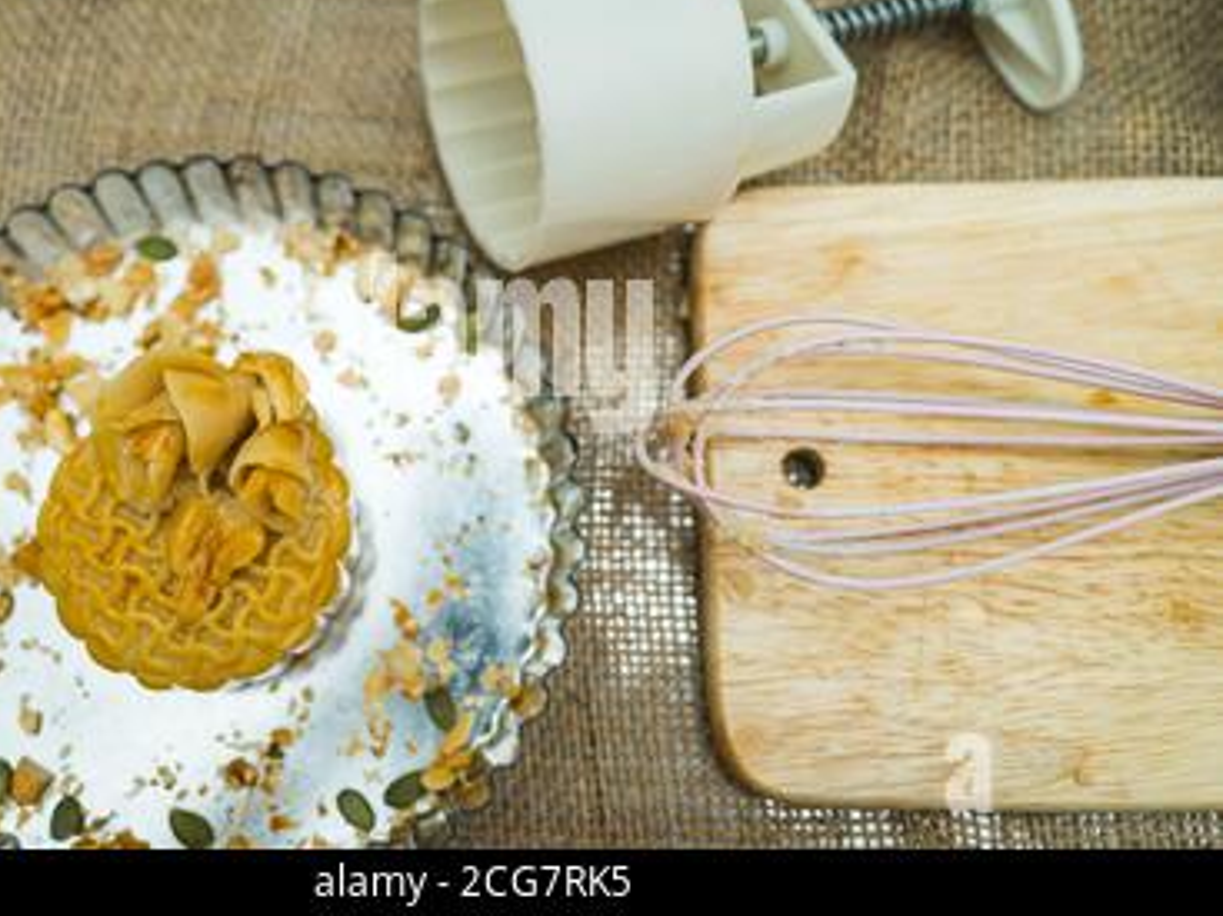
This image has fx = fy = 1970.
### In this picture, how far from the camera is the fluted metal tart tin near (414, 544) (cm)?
41.6cm

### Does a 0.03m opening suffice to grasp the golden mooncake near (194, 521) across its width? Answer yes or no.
No

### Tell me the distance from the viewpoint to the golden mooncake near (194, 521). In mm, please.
375mm

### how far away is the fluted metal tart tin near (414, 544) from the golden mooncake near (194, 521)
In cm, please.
5.8cm

